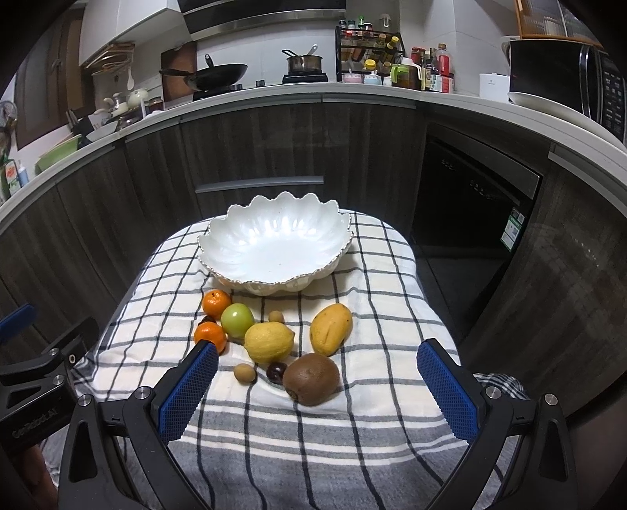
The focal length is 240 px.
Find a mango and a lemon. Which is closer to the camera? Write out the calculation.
Mango: at (330, 328), depth ≈ 30.8 cm
Lemon: at (269, 342), depth ≈ 28.0 cm
Depths: 28.0 < 30.8
Closer: lemon
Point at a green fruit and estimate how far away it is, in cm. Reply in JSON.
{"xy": [237, 320], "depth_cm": 31.3}
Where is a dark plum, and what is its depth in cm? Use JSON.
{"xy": [276, 371], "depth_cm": 27.3}
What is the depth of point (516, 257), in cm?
37.2
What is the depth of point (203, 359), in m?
0.09
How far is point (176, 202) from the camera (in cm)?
101.5
